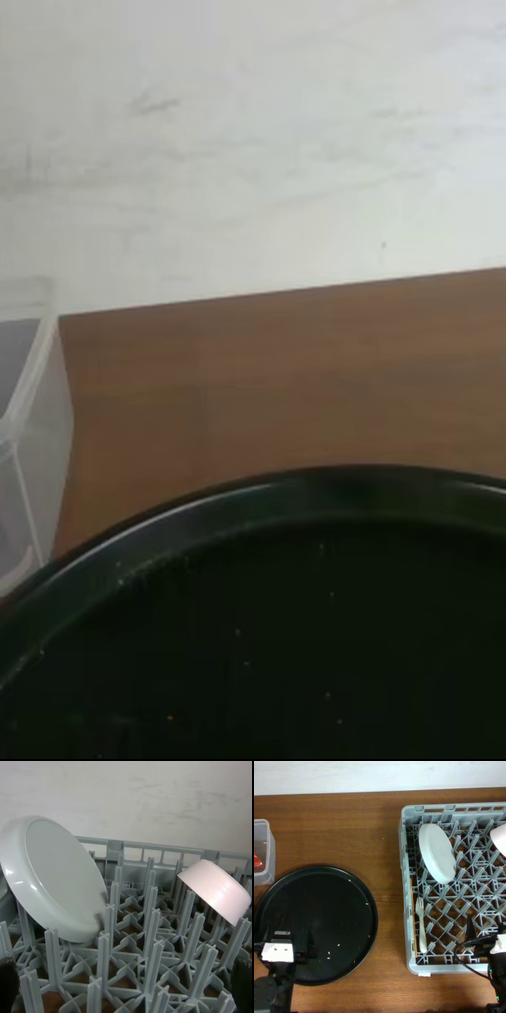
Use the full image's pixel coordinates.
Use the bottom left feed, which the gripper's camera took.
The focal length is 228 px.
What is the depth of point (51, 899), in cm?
23.7
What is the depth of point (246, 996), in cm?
8.5
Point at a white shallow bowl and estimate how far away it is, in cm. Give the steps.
Pixel: (54, 876)
Edge pixels: (8, 822), (98, 930)
Apparent size = sqrt((98 - 8)**2 + (930 - 822)**2) = 141 px
Physical size ~ 16.6 cm
Depth = focal length * physical size / apparent size = 228 * 16.6 / 141 = 26.8 cm
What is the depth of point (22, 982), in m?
0.177
